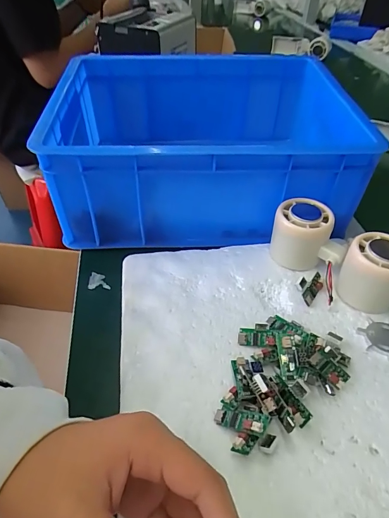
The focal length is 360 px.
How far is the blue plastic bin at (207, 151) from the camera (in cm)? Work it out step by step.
Edges: (27, 147), (388, 147)
Actual size ≈ 46.0 cm
Size in pixels = 388 - 27 = 361 px
Depth = focal length · actual size / size in pixels = 360 · 46.0 / 361 = 45.9 cm
